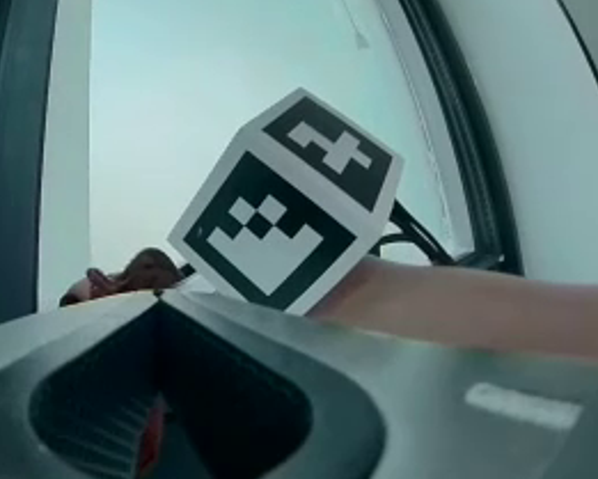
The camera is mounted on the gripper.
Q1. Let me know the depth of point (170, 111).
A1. I'd estimate 31.1 centimetres.

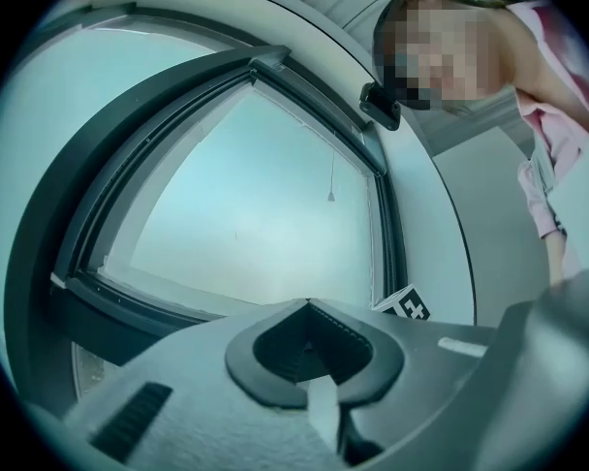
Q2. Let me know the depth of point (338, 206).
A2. I'd estimate 52.4 centimetres.

